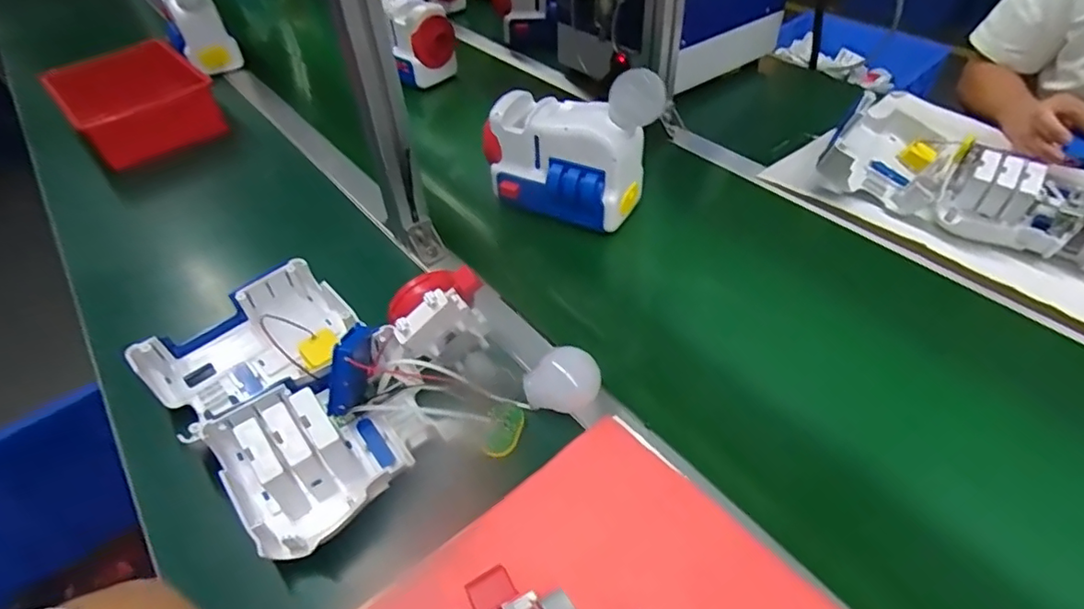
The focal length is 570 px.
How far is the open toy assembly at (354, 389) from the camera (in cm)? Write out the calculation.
Edge pixels: (248, 536), (591, 355)
Real size ≈ 37.3 cm
Apparent size = √((591 − 248)² + (536 − 355)²) = 388 px
Distance = focal length × real size / apparent size = 570 × 37.3 / 388 = 54.8 cm
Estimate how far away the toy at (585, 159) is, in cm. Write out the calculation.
Edge pixels: (487, 117), (661, 117)
Real size ≈ 20.9 cm
Apparent size = 661 − 487 = 174 px
Distance = focal length × real size / apparent size = 570 × 20.9 / 174 = 68.5 cm
